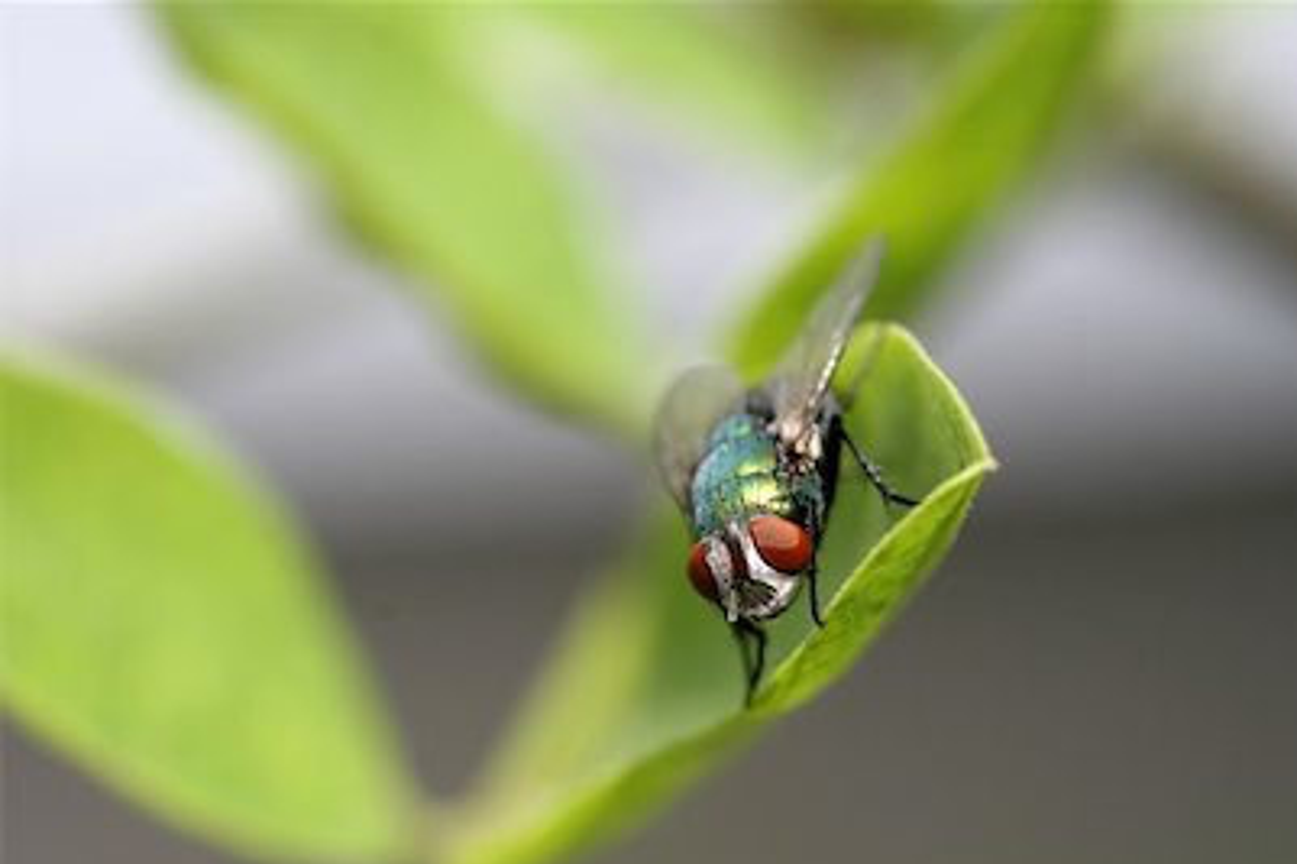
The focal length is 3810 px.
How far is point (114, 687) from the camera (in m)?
0.089
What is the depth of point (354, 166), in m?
0.098
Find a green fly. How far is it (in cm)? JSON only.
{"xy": [764, 467], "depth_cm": 8.8}
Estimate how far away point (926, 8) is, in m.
0.113
